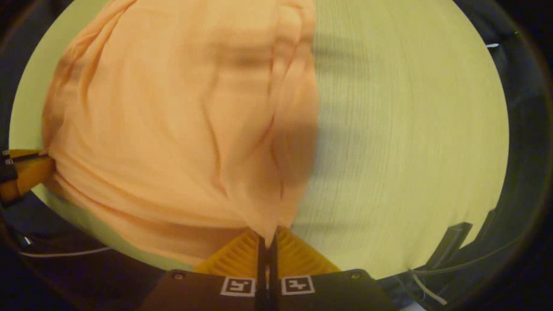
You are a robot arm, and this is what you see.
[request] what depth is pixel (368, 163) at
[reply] 13.0 cm.
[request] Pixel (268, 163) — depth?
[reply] 12.4 cm.
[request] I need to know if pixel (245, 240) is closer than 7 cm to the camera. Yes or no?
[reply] No.
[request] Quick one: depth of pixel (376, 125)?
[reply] 12.9 cm.
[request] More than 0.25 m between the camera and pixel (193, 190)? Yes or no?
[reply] No.
